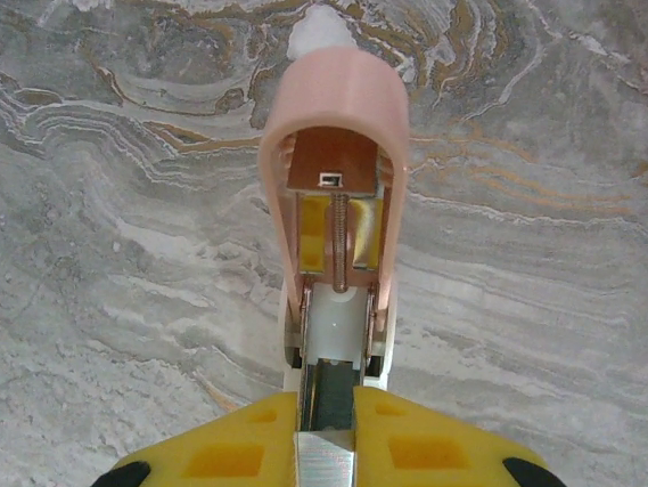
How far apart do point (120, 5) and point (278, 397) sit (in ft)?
0.439

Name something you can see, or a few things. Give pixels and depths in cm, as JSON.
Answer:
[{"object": "staples", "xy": [326, 477], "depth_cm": 9.7}]

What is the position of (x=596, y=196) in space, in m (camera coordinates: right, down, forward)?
(0.074, -0.013, 0.121)

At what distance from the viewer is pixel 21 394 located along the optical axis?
0.136 m

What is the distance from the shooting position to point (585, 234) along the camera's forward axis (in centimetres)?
12.1

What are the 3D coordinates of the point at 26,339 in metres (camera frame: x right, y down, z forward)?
(-0.093, 0.030, 0.137)

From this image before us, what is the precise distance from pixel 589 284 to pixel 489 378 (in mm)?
37

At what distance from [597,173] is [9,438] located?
189mm

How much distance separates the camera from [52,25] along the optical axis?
0.145 m

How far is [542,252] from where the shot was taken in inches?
4.78

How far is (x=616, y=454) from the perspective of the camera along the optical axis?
115 millimetres

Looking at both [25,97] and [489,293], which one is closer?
[489,293]

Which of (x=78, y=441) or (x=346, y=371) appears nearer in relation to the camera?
(x=346, y=371)

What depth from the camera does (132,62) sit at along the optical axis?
14.0 centimetres

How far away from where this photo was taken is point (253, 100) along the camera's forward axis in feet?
0.442

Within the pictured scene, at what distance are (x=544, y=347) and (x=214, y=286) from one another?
0.094m

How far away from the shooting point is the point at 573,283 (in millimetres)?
120
